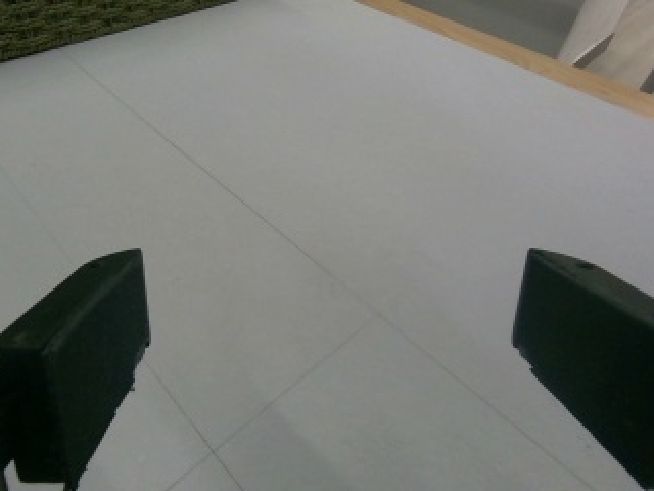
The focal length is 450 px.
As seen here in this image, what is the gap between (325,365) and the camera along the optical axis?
18.8 centimetres

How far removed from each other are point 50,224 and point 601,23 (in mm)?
2114

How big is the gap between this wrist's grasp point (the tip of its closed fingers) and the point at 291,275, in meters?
0.108

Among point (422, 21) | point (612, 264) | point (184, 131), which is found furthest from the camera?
point (422, 21)

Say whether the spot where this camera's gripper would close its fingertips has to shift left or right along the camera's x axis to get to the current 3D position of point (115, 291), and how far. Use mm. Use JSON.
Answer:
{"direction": "left", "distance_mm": 37}

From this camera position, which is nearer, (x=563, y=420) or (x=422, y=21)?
(x=563, y=420)

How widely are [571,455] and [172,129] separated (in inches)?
10.83

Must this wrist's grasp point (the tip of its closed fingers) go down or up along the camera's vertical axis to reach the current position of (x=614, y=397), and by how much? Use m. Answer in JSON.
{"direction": "down", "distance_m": 0.019}

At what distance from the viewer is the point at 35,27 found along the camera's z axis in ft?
1.084

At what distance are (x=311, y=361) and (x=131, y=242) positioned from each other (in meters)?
0.111

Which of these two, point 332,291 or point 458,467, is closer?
point 458,467

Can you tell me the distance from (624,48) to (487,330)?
2506 mm

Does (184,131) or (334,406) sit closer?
(334,406)

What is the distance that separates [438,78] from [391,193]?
0.160 metres

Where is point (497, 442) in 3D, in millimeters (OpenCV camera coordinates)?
(64, 75, 174)

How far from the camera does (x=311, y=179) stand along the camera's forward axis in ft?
0.887

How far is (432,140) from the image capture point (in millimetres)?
313

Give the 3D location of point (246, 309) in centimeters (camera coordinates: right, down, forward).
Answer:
(-3.8, 3.0, 20.3)

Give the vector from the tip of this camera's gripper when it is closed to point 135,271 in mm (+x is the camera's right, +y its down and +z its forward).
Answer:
(-36, -1, -29)

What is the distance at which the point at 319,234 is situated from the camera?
24.0 centimetres

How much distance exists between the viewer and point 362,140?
0.996ft

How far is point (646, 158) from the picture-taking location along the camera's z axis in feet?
1.056

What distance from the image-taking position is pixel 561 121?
1.137 ft

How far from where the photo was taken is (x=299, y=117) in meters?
0.315

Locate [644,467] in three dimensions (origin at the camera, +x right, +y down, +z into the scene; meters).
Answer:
(0.048, 0.034, 0.072)

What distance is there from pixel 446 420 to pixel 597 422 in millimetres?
103

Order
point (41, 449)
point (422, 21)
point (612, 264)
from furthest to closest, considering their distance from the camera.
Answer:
point (422, 21)
point (612, 264)
point (41, 449)
